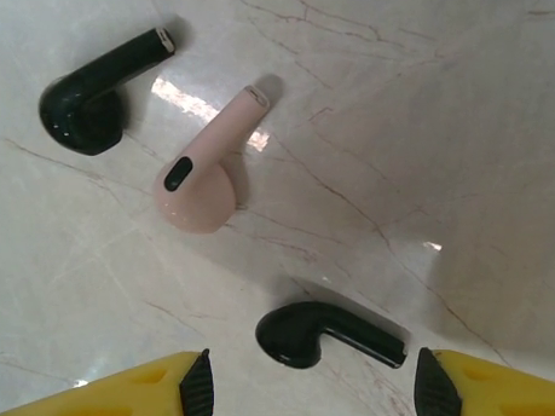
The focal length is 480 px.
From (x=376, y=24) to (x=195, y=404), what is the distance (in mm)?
71

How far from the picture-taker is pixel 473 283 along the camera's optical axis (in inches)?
3.61

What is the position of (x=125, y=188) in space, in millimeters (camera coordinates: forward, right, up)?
(111, -35, 5)

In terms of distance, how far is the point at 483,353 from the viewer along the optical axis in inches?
3.87

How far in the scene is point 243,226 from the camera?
0.343 ft

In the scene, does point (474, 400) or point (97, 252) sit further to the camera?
point (97, 252)

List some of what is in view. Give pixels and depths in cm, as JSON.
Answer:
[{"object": "table", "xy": [504, 86], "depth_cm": 7.4}, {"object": "black earbud", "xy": [103, 97], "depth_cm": 9.5}, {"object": "pink earbud", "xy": [210, 169], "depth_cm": 9.1}]

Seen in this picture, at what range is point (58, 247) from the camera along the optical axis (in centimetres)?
12.8

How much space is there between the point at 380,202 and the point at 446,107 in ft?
0.072

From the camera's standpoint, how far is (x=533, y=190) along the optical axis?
80 millimetres

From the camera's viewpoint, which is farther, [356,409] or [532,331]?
[356,409]

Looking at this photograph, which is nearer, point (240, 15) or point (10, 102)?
point (240, 15)

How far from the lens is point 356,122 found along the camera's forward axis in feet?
0.279

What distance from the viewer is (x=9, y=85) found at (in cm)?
10.9

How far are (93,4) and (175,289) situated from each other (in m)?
0.067

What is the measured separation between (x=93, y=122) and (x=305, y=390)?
0.265 feet

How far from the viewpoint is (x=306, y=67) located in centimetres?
8.4

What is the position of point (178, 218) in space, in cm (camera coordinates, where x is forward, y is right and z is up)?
(9.4, -1.9, -0.2)
